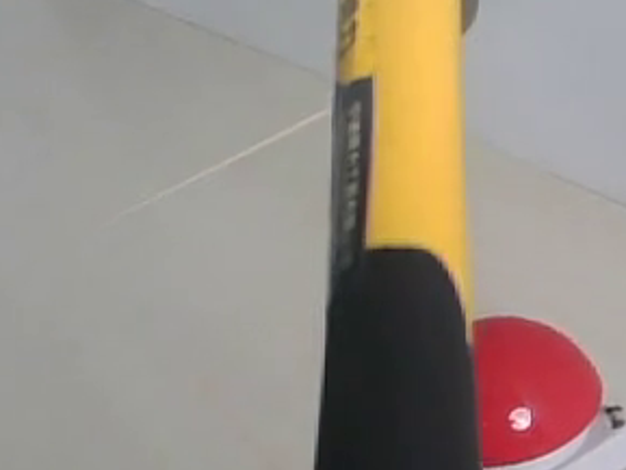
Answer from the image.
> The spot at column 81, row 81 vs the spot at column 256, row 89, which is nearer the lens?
The spot at column 256, row 89.
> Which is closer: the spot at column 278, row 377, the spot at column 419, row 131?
The spot at column 419, row 131.
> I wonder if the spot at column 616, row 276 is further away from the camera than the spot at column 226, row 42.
No.
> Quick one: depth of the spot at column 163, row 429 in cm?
63.9 cm.
